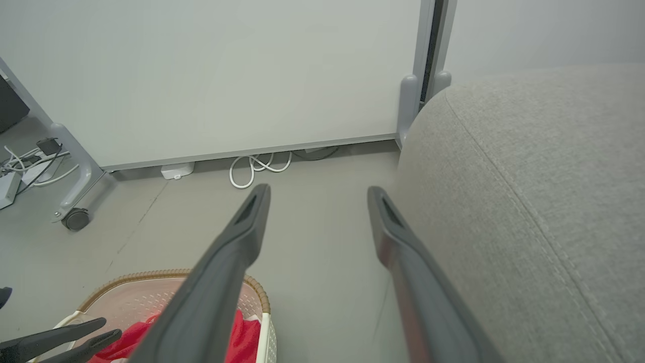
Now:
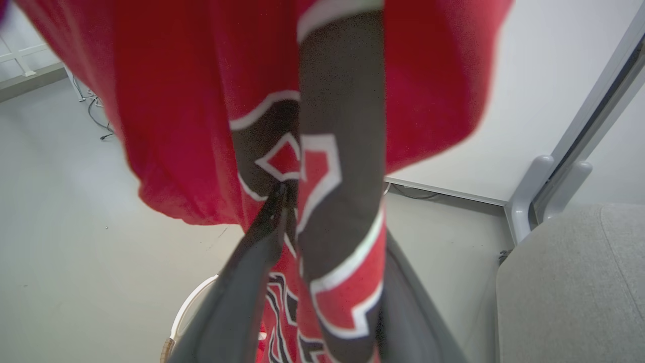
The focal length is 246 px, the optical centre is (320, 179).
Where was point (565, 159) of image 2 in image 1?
[427, 76]
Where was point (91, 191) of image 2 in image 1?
out of view
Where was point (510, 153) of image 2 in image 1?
[379, 83]
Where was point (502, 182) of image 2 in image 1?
[384, 115]
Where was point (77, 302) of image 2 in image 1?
out of view
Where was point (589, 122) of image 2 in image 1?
[433, 31]
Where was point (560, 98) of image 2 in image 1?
[399, 13]
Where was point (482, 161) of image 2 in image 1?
[358, 99]
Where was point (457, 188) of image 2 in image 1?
[349, 135]
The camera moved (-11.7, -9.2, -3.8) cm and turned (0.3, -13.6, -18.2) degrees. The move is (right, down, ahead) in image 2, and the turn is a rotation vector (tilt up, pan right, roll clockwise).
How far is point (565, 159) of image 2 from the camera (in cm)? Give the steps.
Match in image 1: (427, 76)
Lens distortion: too large to triangulate
Depth ≈ 55.1 cm
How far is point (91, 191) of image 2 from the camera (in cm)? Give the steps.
Match in image 1: out of view, so can't triangulate
Depth ≈ 87.4 cm
